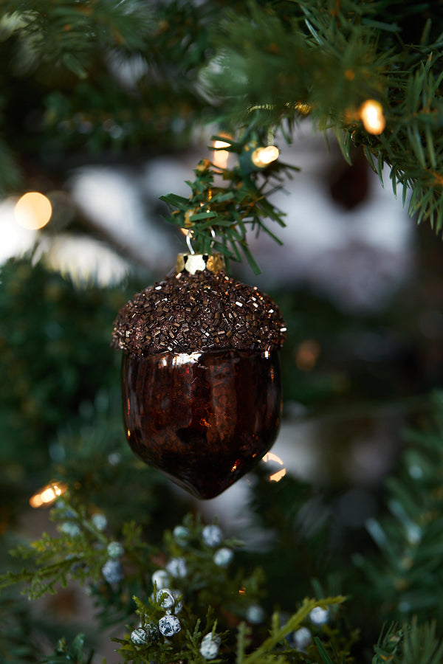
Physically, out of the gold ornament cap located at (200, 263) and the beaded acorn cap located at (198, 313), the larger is the beaded acorn cap.
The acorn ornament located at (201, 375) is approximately 62mm in width.
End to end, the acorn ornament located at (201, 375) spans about 97mm.
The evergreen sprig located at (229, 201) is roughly 47mm across.
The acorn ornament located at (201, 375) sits 260mm from the camera.
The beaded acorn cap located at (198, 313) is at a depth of 260mm.
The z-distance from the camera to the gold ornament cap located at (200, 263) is 280mm.
